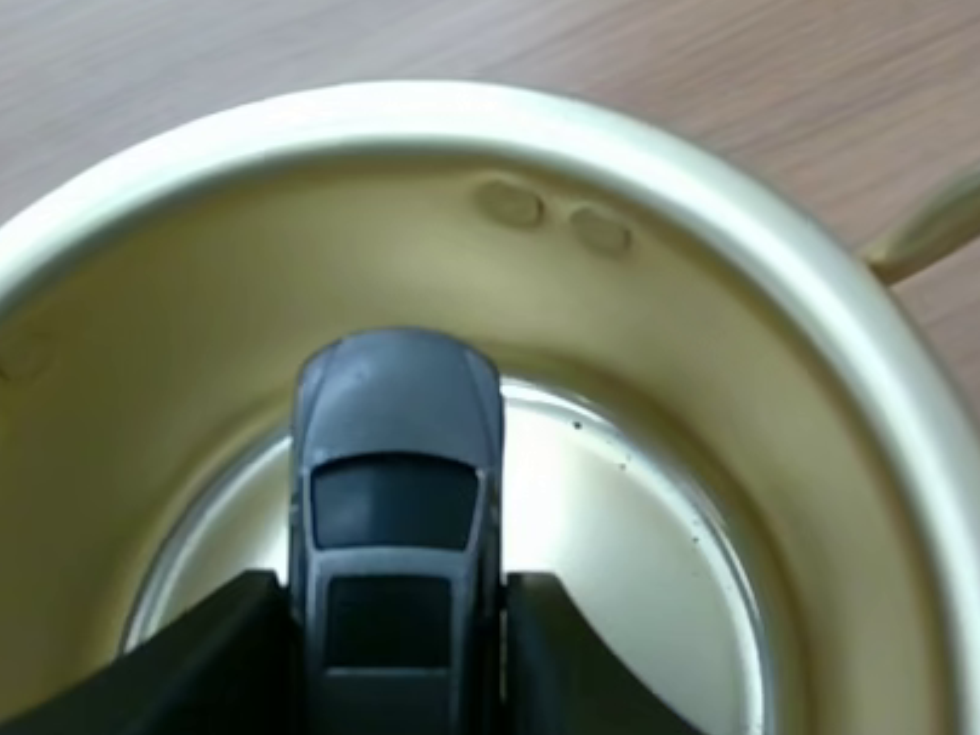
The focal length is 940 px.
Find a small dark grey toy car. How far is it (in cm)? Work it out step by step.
Location: (394, 600)
Edges: (294, 612), (498, 617)
Size in pixels = √((498 − 294)² + (617 − 612)²) = 204 px
Physical size ≈ 2.2 cm
Distance = focal length × physical size / size in pixels = 940 × 2.2 / 204 = 10.1 cm
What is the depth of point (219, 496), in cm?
17.0
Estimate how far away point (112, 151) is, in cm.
23.4
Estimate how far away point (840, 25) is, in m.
0.217
